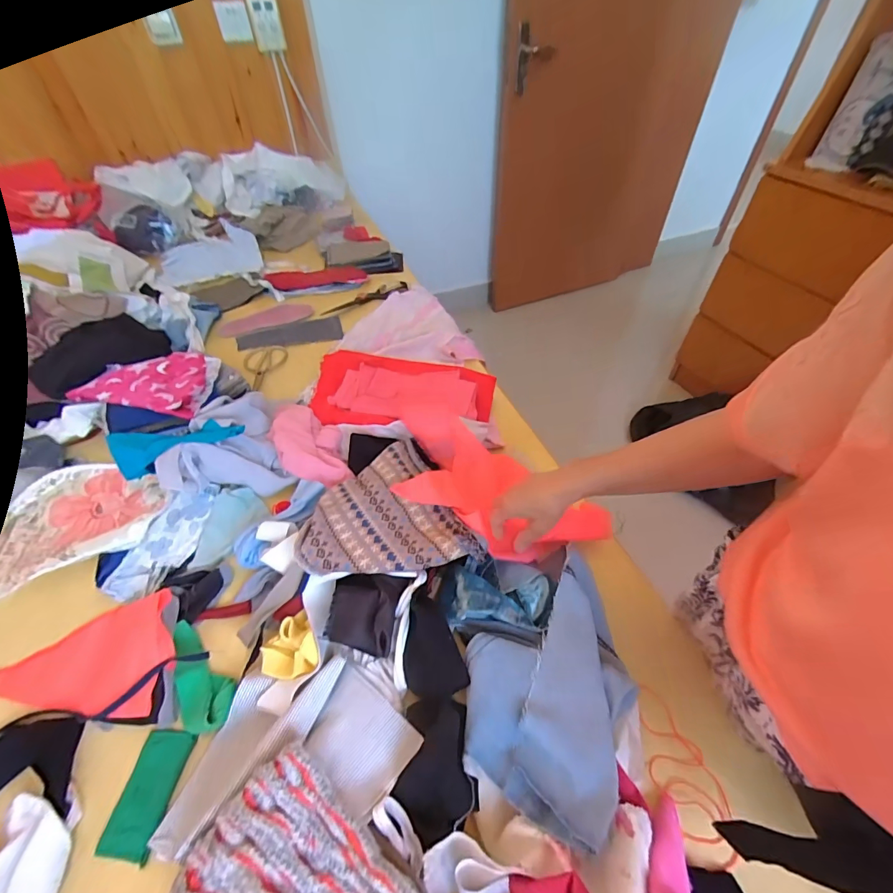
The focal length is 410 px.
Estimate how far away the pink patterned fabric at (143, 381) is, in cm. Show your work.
Edge pixels: (69, 391), (198, 411)
Real span: about 23.4 cm
Apparent span = sqrt((198 - 69)^2 + (411 - 391)^2) = 131 px
Distance = focal length * real span / apparent span = 410 * 23.4 / 131 = 73.2 cm
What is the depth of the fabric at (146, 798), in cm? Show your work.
Edge pixels: (173, 730), (118, 860)
Real span: about 14.7 cm
Apparent span = sqrt((173 - 118)^2 + (860 - 730)^2) = 141 px
Distance = focal length * real span / apparent span = 410 * 14.7 / 141 = 42.7 cm
